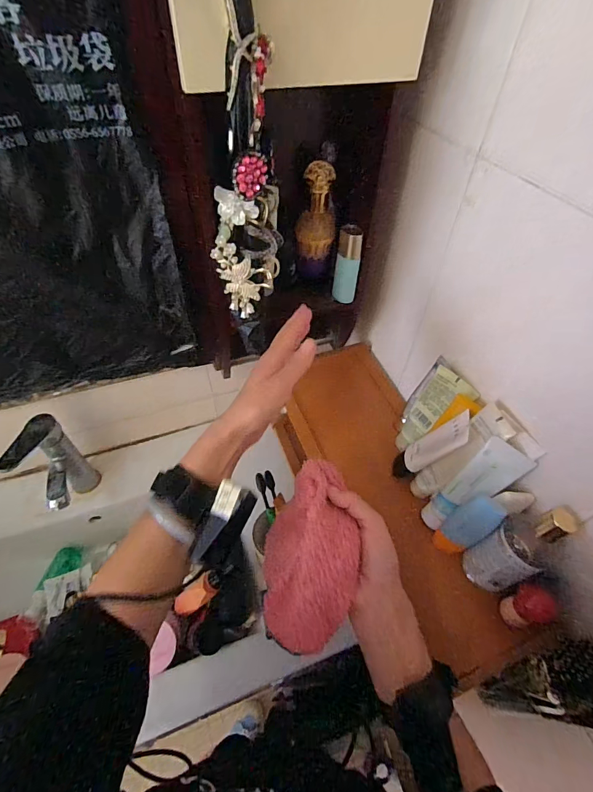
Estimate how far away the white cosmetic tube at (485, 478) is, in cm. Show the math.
Edges: (433, 530), (515, 448)
Actual size ≈ 14.1 cm
Size in pixels = √((515 − 433)² + (530 − 448)²) = 116 px
Focal length ≈ 380 px
Depth = focal length × actual size / size in pixels = 380 × 14.1 / 116 = 46.2 cm
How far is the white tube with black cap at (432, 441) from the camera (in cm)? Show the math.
Edges: (392, 471), (470, 424)
Actual size ≈ 12.0 cm
Size in pixels = √((470 − 392)² + (471 − 424)²) = 91 px
Depth = focal length × actual size / size in pixels = 380 × 12.0 / 91 = 50.1 cm
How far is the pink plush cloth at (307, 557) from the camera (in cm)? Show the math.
Edges: (312, 460), (312, 654)
Actual size ≈ 18.5 cm
Size in pixels = 654 − 460 = 194 px
Depth = focal length × actual size / size in pixels = 380 × 18.5 / 194 = 36.2 cm
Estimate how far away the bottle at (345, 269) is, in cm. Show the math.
Edges: (353, 224), (342, 304)
Actual size ≈ 11.3 cm
Size in pixels = √((353 − 342)² + (304 − 224)²) = 81 px
Depth = focal length × actual size / size in pixels = 380 × 11.3 / 81 = 53.0 cm
